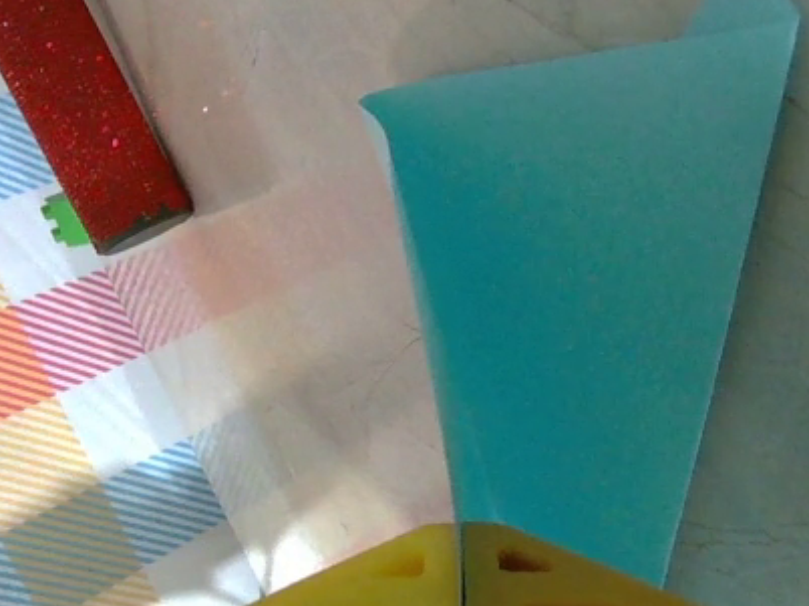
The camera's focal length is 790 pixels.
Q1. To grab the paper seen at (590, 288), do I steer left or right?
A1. It's right for the paper seen at (590, 288).

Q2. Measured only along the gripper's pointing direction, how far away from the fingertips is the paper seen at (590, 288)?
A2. Roughly 2.0 centimetres ahead of the tips.

